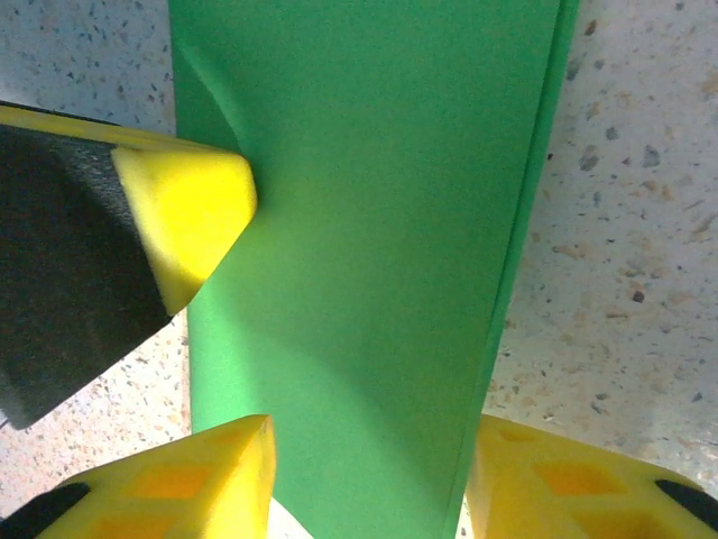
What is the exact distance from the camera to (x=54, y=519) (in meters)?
0.057

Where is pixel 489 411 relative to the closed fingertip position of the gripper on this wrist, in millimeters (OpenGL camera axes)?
(28, 3, -8)

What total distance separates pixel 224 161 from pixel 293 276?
33 mm

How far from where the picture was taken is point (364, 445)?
0.377 feet

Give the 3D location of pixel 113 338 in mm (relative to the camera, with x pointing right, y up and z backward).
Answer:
(-48, -12, -84)

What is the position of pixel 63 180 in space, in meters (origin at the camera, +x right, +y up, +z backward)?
(-0.048, 0.015, -0.071)

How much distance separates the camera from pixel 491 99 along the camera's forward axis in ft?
0.270

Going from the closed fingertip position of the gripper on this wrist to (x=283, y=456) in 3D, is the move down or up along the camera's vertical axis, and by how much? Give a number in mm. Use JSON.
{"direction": "down", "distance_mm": 20}

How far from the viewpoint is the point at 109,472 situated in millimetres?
68

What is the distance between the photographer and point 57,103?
5.63 inches

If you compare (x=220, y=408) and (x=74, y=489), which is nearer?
(x=74, y=489)

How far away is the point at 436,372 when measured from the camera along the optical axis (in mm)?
100

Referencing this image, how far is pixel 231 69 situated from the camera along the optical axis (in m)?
0.109

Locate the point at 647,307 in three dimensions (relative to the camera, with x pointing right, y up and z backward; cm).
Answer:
(5.5, -0.6, -8.3)

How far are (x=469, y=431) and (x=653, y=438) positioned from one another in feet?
0.122

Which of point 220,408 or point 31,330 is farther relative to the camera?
point 220,408

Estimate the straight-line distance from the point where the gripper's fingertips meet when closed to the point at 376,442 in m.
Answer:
0.022

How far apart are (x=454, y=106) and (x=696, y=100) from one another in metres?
0.040

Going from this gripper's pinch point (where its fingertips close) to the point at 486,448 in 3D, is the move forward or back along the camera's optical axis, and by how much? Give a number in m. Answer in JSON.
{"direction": "back", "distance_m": 0.018}

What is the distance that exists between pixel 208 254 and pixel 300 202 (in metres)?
0.026

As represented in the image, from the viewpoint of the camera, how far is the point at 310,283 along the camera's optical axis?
0.367 feet

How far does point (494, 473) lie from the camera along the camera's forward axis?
7.1 cm

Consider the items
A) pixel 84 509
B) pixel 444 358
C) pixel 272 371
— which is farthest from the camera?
pixel 272 371

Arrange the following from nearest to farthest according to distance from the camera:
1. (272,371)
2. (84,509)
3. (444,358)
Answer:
(84,509), (444,358), (272,371)

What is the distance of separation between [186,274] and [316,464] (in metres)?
0.069

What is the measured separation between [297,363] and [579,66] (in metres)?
0.094
